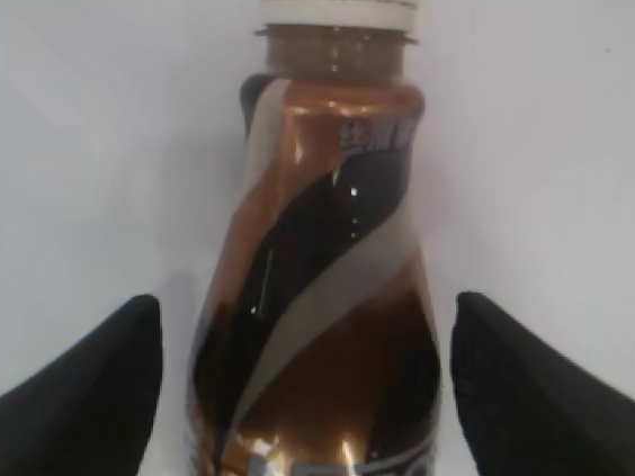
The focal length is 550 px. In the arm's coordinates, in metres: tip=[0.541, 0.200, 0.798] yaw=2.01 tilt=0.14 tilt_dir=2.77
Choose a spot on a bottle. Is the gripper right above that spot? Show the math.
Bottle: at (315, 371)
Where the gripper would land: (308, 333)
Gap right in the picture ≈ -0.001 m
Gap up in the picture ≈ 0.003 m
Picture right, in the arm's axes = (cos(yaw), sin(yaw)) = (cos(2.01), sin(2.01)) = (-0.425, 0.905)
Picture up, in the arm's axes = (-sin(yaw), cos(yaw)) = (-0.905, -0.425)
Move = gap right × picture right + gap up × picture up = -0.001 × (-0.425, 0.905) + 0.003 × (-0.905, -0.425) = (-0.002, -0.002) m
Target = tip + move = (0.541, 0.200) + (-0.002, -0.002) = (0.539, 0.198) m
Distance to move = √((-0.002)² + (-0.002)²) = 0.003 m
Lined up (within 0.02 m)? 0.003 < 0.02, so yes
